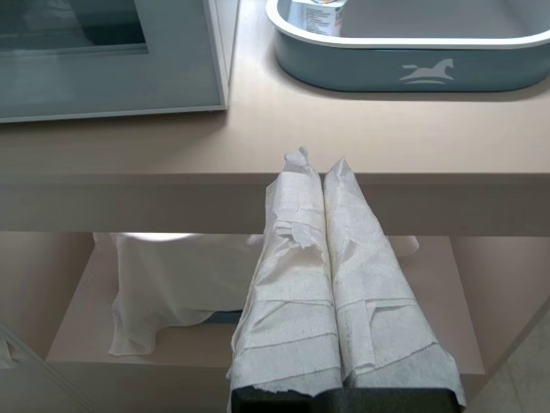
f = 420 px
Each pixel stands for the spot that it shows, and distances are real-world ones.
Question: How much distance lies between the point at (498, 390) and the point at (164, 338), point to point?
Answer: About 88.4 cm

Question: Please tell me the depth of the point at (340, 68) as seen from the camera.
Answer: About 45.9 cm

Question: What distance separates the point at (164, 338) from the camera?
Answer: About 81.1 cm

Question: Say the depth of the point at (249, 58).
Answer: About 52.6 cm

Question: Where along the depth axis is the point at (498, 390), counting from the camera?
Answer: About 109.6 cm

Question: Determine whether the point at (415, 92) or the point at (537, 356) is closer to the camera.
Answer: The point at (415, 92)

